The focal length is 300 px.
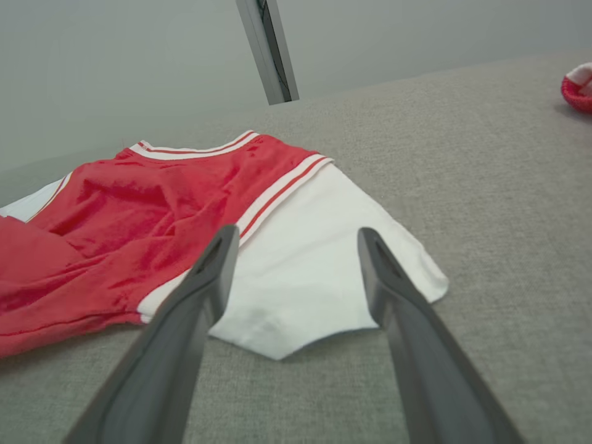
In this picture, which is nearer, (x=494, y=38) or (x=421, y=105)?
(x=421, y=105)

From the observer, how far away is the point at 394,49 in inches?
22.96

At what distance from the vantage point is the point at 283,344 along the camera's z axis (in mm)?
138

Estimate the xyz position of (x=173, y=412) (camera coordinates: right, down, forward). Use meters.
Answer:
(-0.025, 0.038, 0.061)

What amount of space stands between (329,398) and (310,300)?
4.4cm

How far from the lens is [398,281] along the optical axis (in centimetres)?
8.3

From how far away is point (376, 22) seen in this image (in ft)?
1.83

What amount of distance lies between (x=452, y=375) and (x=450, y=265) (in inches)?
3.83

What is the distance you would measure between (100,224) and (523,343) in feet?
0.89

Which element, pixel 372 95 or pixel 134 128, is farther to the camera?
pixel 134 128

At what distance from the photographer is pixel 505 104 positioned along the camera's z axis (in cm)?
23.9

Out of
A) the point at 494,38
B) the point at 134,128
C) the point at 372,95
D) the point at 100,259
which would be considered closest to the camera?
the point at 100,259

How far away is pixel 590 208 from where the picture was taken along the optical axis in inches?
5.90

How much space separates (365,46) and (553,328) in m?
0.61

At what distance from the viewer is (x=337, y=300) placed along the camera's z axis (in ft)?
0.48

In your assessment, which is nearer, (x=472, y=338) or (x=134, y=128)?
(x=472, y=338)

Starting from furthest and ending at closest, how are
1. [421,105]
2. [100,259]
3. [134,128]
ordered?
[134,128] → [421,105] → [100,259]

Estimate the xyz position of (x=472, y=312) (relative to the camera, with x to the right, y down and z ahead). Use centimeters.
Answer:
(7.6, 3.9, 12.9)

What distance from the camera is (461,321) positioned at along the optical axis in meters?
0.13

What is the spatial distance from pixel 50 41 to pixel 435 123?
2.554ft

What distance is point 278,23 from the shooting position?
0.57 m

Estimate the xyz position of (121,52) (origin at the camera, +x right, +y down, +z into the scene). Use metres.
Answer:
(-0.361, -0.351, 0.620)

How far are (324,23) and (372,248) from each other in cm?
60.9
